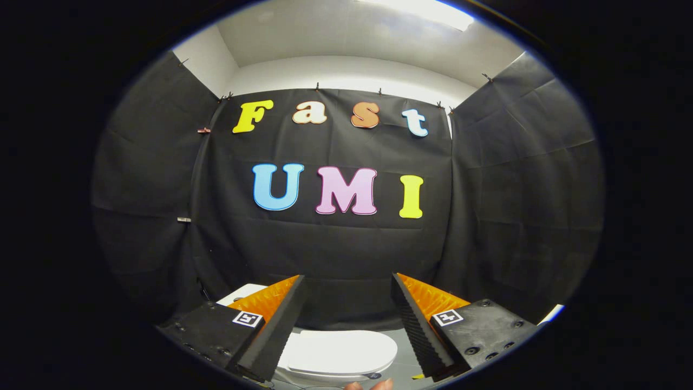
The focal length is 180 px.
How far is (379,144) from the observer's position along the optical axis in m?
1.120

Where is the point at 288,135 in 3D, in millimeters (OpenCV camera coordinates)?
(-410, -503, 1046)

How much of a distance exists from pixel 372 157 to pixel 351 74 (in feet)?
3.396

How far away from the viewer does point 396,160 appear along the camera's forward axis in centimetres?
112.2

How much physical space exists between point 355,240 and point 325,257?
0.205 metres

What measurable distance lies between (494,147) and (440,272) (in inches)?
41.54

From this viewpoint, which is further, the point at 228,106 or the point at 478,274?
the point at 228,106

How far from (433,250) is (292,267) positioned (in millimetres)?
935

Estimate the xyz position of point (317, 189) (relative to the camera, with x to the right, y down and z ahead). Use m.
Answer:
(-0.194, -0.086, 1.012)

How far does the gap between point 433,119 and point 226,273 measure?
208.7 cm

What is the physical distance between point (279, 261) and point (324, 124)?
104.8cm

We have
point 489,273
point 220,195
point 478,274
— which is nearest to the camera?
point 489,273

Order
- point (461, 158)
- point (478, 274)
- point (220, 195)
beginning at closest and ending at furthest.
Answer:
point (478, 274), point (220, 195), point (461, 158)

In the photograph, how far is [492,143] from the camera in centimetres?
81.7

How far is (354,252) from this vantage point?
993 mm

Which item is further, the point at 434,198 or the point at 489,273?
the point at 434,198

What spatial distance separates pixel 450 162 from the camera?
47.16 inches

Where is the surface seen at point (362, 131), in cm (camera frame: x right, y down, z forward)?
(7.7, -54.7, 111.8)

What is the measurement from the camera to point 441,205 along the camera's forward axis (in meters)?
1.137

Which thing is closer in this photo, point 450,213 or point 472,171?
point 472,171

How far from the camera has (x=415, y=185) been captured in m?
1.116

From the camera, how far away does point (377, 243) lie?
1.021 meters

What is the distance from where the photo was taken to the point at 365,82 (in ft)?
4.007
